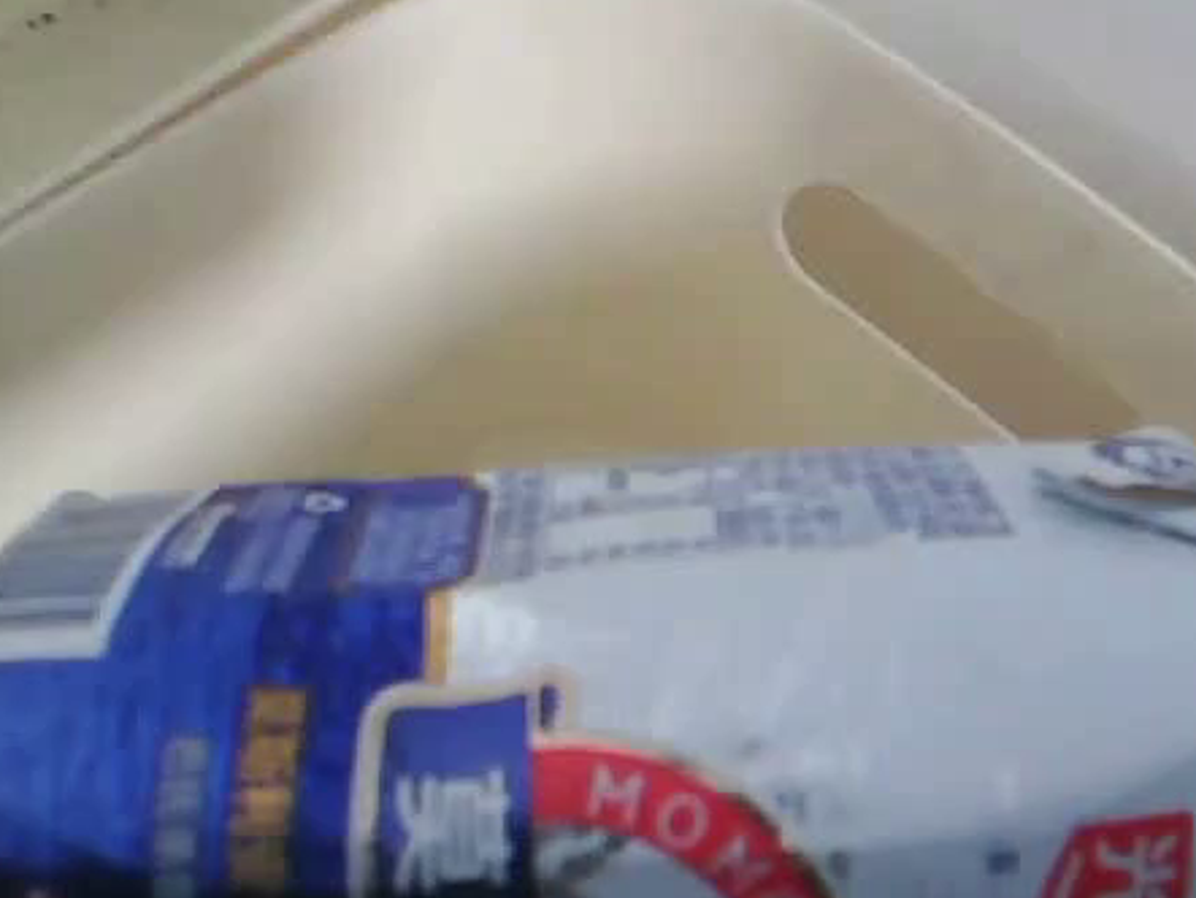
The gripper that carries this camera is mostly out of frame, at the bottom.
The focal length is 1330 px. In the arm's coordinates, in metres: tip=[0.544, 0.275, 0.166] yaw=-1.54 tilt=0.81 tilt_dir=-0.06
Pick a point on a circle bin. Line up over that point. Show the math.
Circle bin: at (575, 204)
Going straight down, the gripper lands at: (663, 872)
Offset right in the picture ≈ -0.008 m
Offset up in the picture ≈ 0.126 m
Picture right, in the arm's axes = (cos(yaw), sin(yaw)) = (cos(-1.54), sin(-1.54)) = (0.031, -1.000)
Picture up, in the arm's axes = (-sin(yaw), cos(yaw)) = (1.000, 0.031)
Move = offset right × picture right + offset up × picture up = -0.008 × (0.031, -1.000) + 0.126 × (1.000, 0.031) = (0.126, 0.012) m
Goal = tip + move = (0.544, 0.275) + (0.126, 0.012) = (0.670, 0.287) m
Length of the move = √(0.126² + 0.012²) = 0.127 m
Already lined up (within 0.02 m)? 0.127 ≥ 0.02, so no
